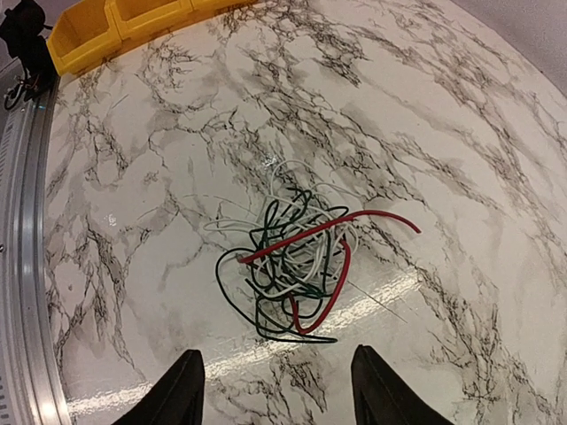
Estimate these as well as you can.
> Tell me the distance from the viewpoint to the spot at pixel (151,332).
I'd say 21.4 cm.
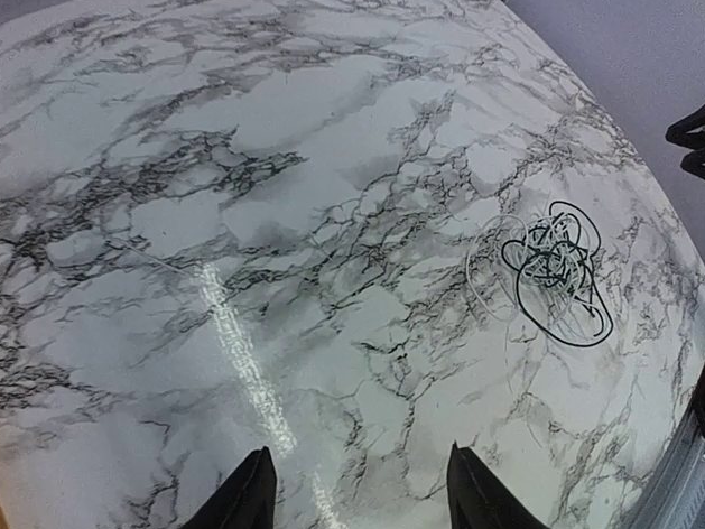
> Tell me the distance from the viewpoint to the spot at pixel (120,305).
I'd say 18.1 cm.
